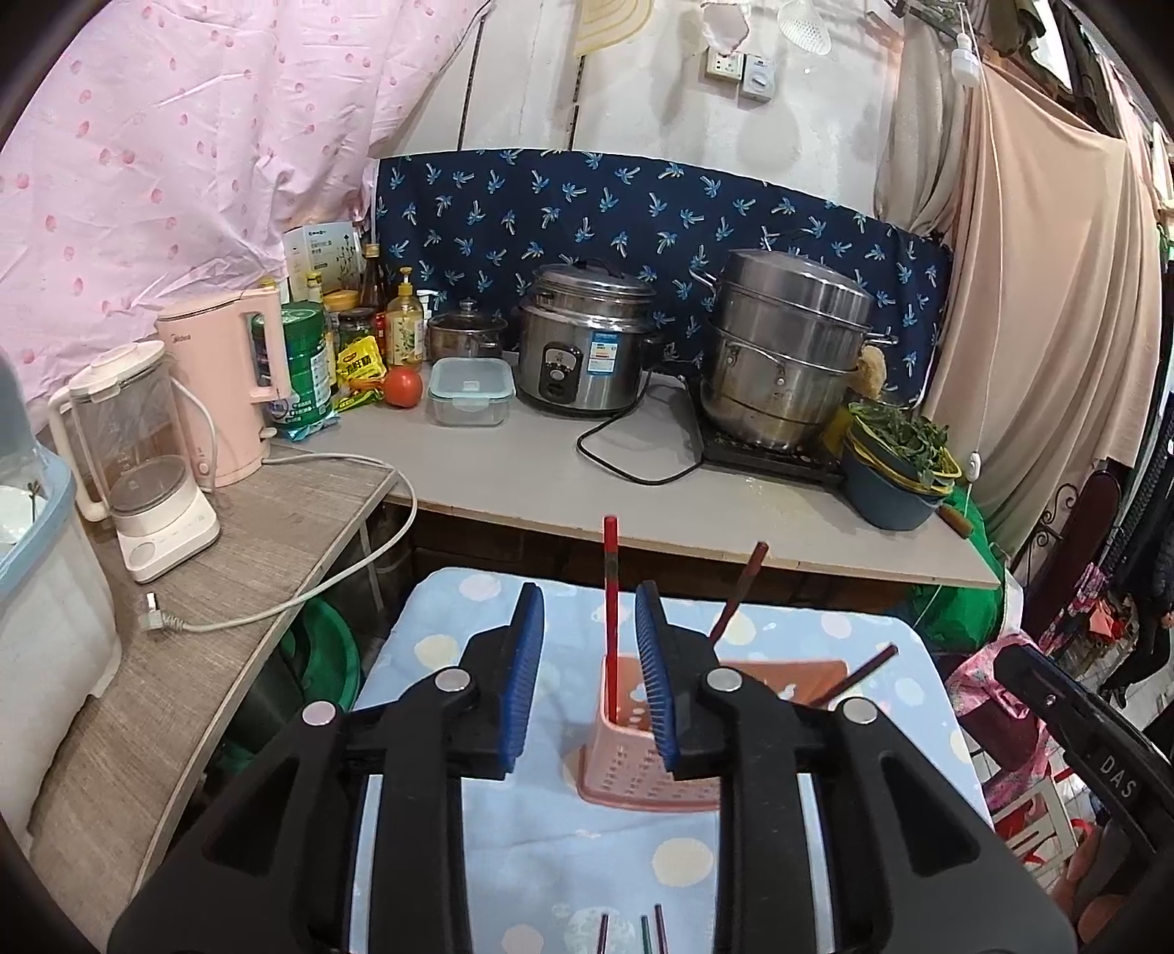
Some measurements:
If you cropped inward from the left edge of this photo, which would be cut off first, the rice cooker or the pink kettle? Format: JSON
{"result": "the pink kettle"}
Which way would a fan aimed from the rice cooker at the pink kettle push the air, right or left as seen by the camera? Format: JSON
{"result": "left"}
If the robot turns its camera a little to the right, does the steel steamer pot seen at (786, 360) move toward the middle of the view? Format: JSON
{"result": "yes"}
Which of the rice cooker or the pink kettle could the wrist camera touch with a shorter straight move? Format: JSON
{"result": "the pink kettle"}
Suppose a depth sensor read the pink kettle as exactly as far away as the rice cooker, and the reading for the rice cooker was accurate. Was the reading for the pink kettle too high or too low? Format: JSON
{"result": "too high"}
